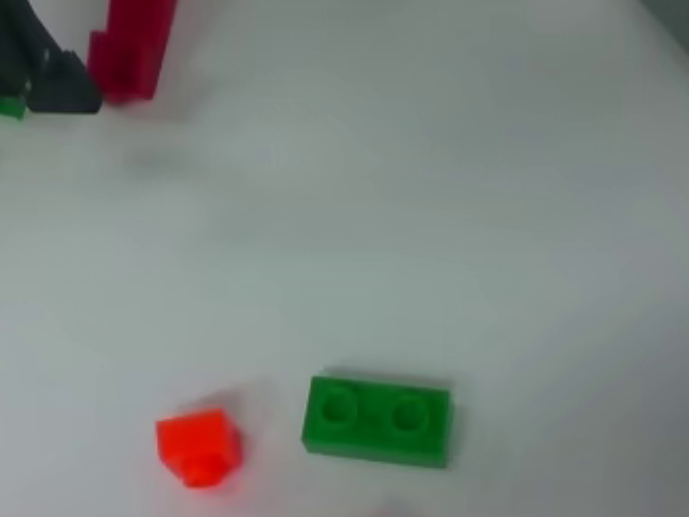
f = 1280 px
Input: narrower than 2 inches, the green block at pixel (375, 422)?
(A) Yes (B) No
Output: A
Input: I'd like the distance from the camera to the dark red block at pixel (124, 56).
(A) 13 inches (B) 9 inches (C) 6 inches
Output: A
